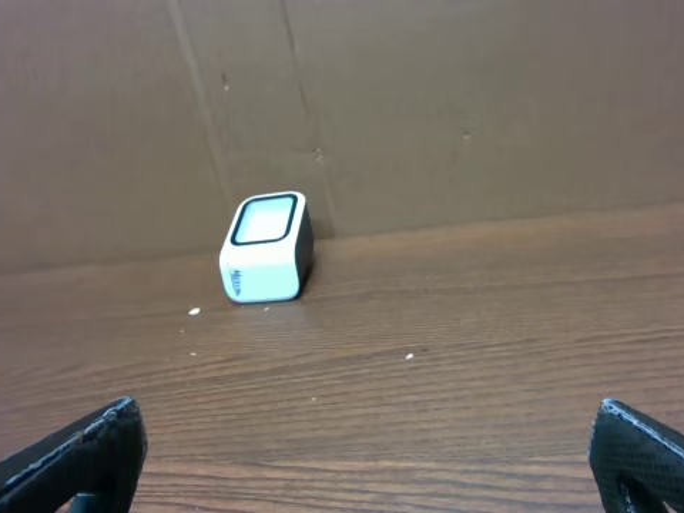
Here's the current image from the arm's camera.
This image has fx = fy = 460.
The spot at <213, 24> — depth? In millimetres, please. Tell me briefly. The z-distance from the camera to the spot at <213, 24> is 572 mm.
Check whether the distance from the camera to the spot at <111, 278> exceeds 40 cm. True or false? true
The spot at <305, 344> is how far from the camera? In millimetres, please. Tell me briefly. Measured from the camera, the spot at <305, 344> is 440 mm away.
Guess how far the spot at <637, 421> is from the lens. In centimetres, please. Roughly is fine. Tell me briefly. Along the camera's viewing axis, the spot at <637, 421> is 8 cm out.
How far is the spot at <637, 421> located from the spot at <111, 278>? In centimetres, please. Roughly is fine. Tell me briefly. Going straight from the spot at <637, 421> to the spot at <111, 278> covers 72 cm.
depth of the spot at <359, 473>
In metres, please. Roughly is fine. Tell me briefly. Looking through the camera, the spot at <359, 473> is about 0.30 m away.
